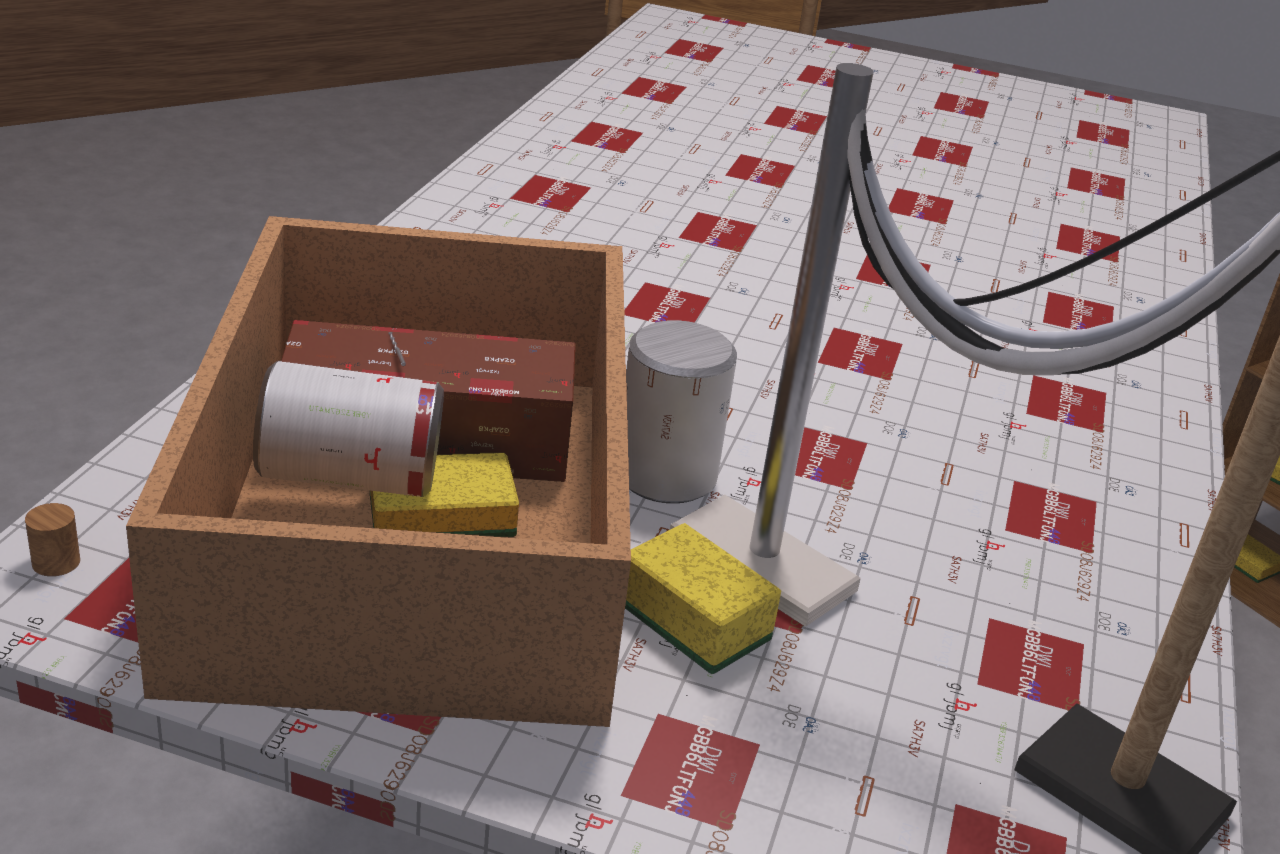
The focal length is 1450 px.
Distance between the cylinder seen at (52, 539) and the can seen at (677, 409) please
=> About 39.9 cm.
I'd like to know the distance between the sponge seen at (456, 499) and the point at (481, 224).
=> My estimate is 48.9 cm.
What's the camera depth reading for the sponge seen at (456, 499)?
=> 94.3 cm, roughly.
Quick one: the point at (265, 466) or the point at (284, 342), which is farther out from the camera?
=> The point at (284, 342) is further.
Given the cylinder seen at (52, 539) and the point at (624, 207), return the one farther from the camera.
=> The farther one is the point at (624, 207).
